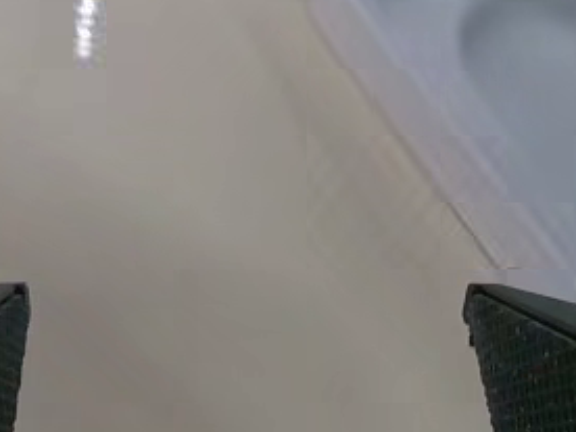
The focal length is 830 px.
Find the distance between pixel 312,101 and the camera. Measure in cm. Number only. 24.7
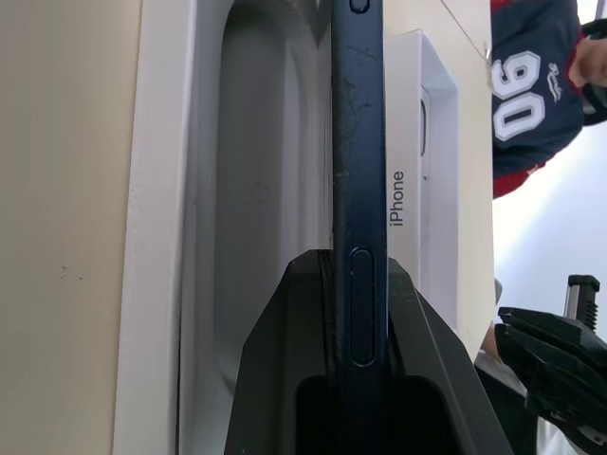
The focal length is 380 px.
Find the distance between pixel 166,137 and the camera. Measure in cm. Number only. 9.0
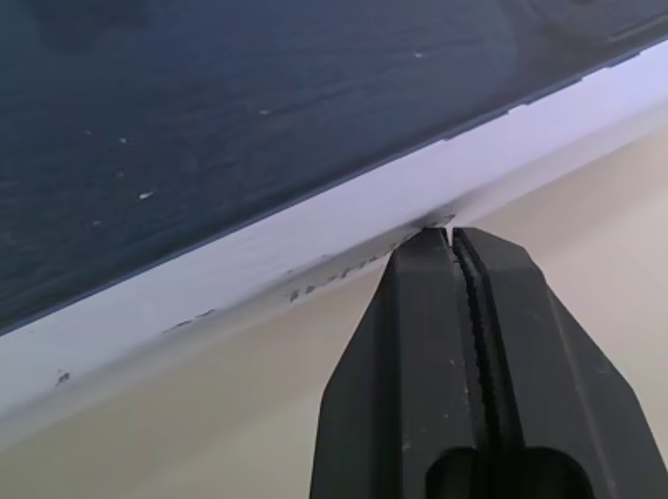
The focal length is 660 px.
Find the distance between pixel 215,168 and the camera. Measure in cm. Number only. 8.7
